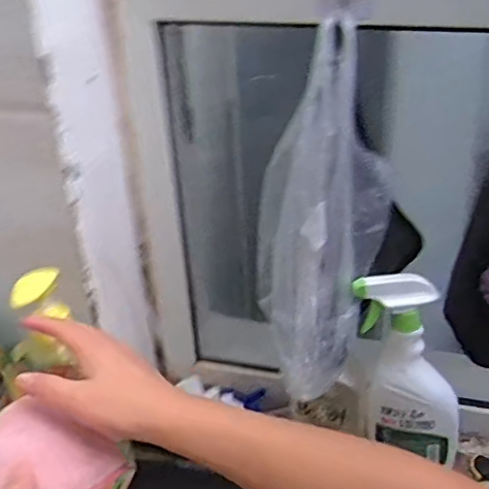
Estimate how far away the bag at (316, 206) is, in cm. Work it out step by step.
Edge pixels: (353, 17), (286, 390)
Actual span ≈ 37.3 cm
Apparent span = √((353 − 286)² + (390 − 17)²) = 379 px
Focal length ≈ 580 px
Depth = focal length × actual span ÷ apparent span = 580 × 37.3 ÷ 379 = 57.1 cm
